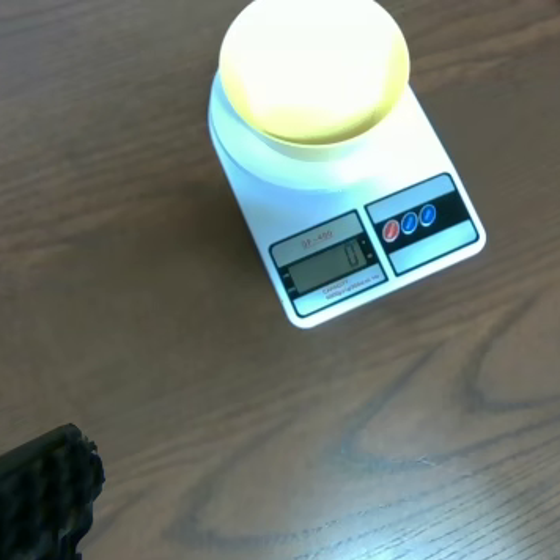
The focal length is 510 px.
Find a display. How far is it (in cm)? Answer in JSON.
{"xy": [338, 260], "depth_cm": 35.3}
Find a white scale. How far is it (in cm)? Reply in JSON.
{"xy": [364, 222], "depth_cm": 35.8}
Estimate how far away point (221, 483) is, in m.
0.334
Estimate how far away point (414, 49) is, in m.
0.418
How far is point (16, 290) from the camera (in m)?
0.363
